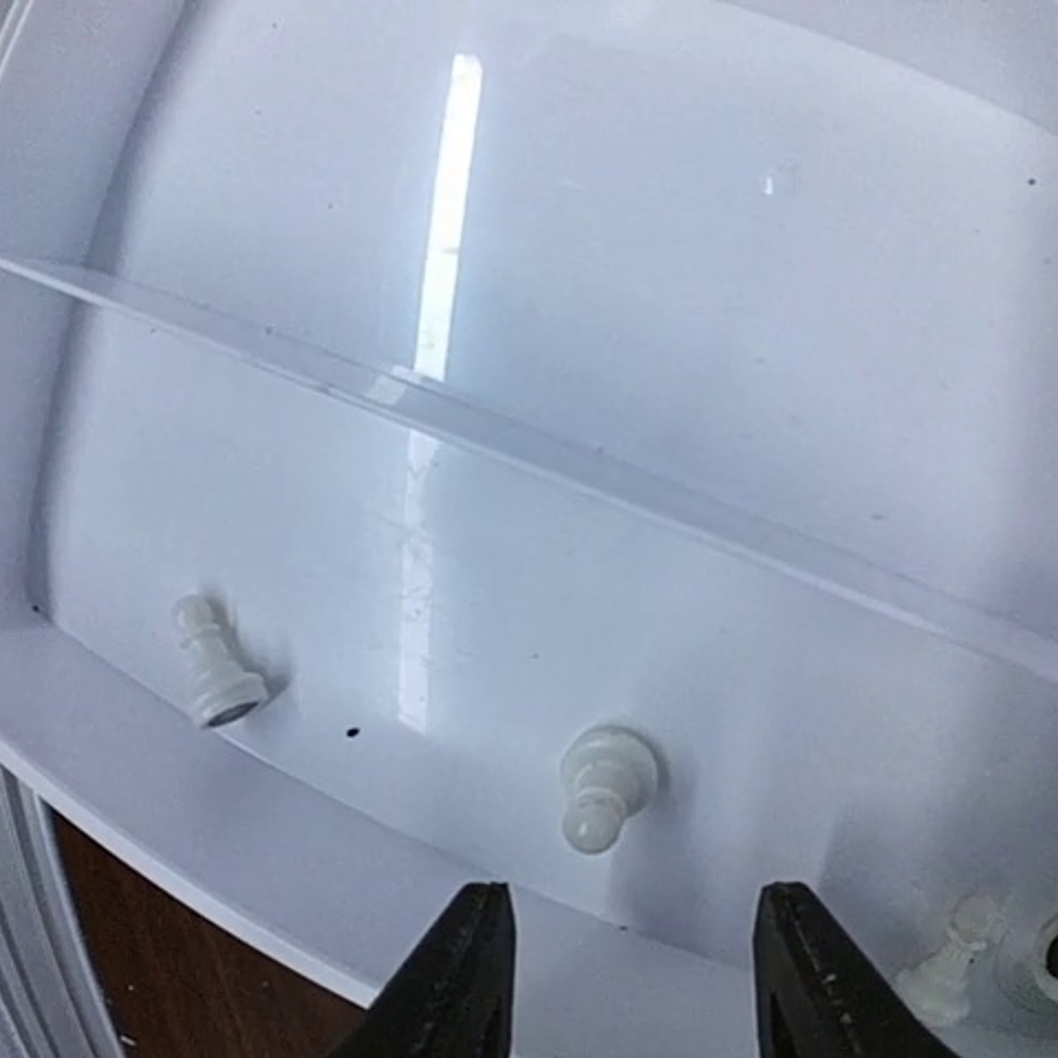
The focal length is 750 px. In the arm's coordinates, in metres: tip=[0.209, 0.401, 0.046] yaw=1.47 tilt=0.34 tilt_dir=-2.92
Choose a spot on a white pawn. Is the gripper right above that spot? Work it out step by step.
White pawn: pixel (931, 986)
Where the gripper would land: (652, 827)
Offset right in the image ~ 0.051 m
Offset up in the image ~ -0.032 m
Image right, in the arm's axes = (cos(yaw), sin(yaw)) = (cos(1.47), sin(1.47)) = (0.101, 0.995)
Image up, in the arm's axes = (-sin(yaw), cos(yaw)) = (-0.995, 0.101)
Move = offset right * image right + offset up * image up = 0.051 * (0.101, 0.995) + (-0.032) * (-0.995, 0.101) = (0.037, 0.048) m
New position = tip + move = (0.209, 0.401) + (0.037, 0.048) = (0.246, 0.449) m
Distance to move = sqrt(0.037**2 + 0.048**2) = 0.061 m
Lined up (within 0.02 m)? 0.061 >= 0.02, so no
